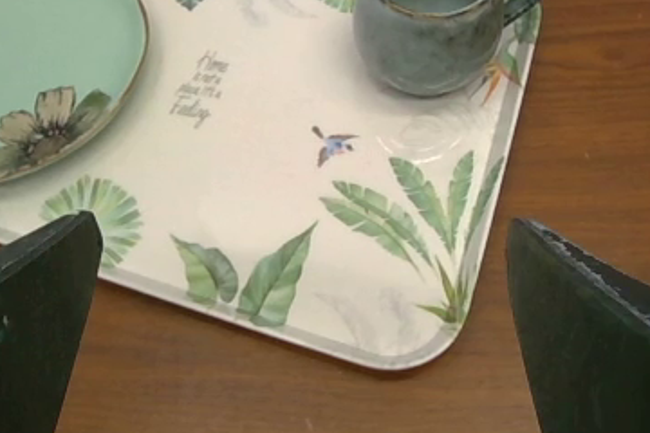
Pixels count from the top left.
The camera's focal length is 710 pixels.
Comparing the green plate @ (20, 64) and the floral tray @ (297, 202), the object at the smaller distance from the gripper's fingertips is the floral tray.
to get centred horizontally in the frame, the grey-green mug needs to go left.
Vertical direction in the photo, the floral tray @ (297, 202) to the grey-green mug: up.
